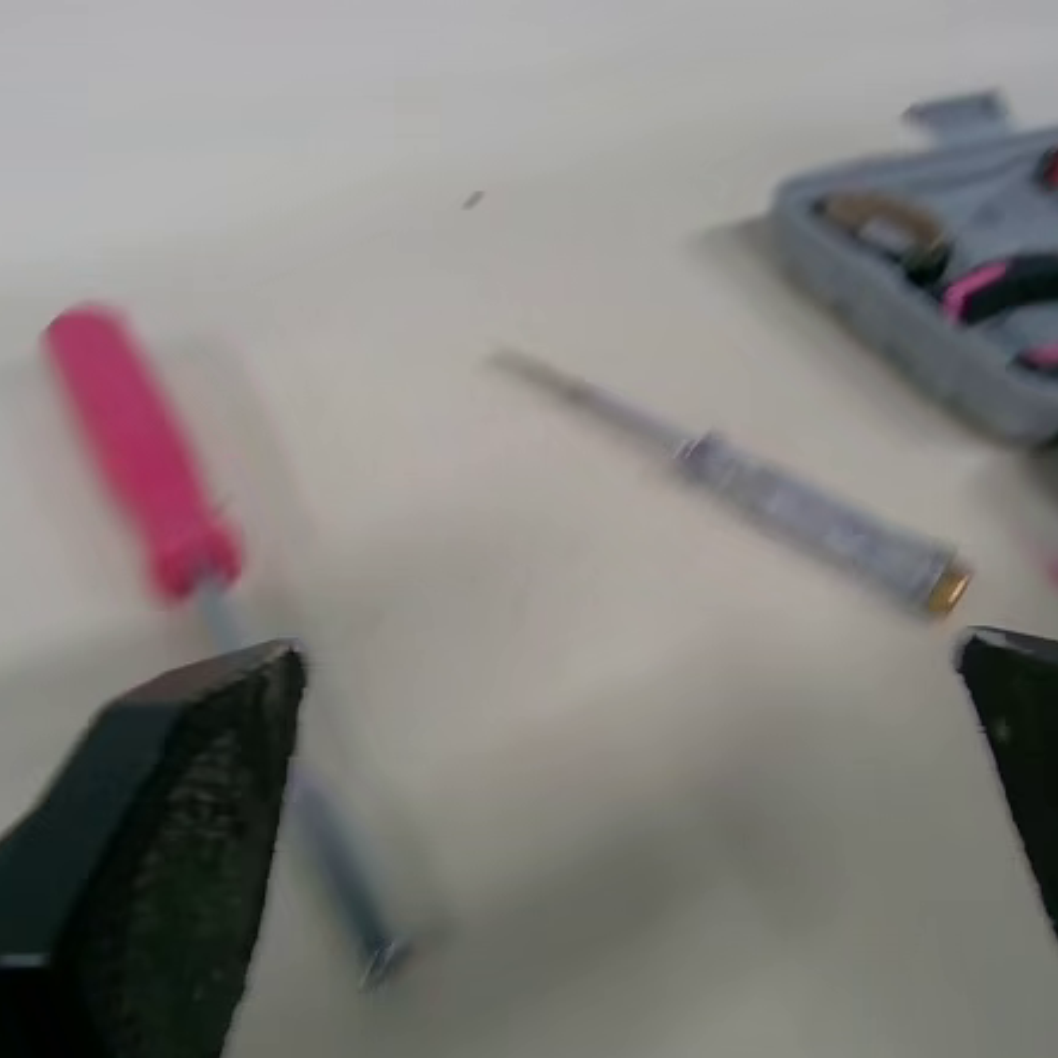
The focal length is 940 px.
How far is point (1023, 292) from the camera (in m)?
0.263
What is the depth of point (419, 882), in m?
0.152
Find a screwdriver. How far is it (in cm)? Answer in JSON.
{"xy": [915, 567], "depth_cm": 20.3}
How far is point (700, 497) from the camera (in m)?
0.216
